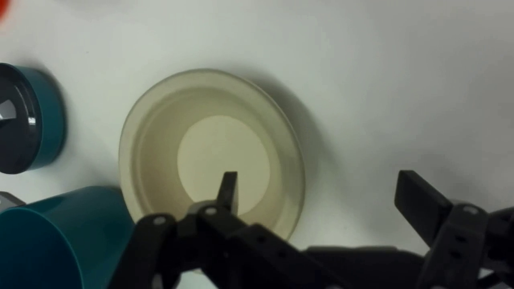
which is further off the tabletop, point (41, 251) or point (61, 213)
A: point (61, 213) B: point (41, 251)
A
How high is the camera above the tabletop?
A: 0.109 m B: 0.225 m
B
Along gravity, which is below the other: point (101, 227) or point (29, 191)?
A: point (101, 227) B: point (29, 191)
B
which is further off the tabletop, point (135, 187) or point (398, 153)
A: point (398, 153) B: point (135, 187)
B
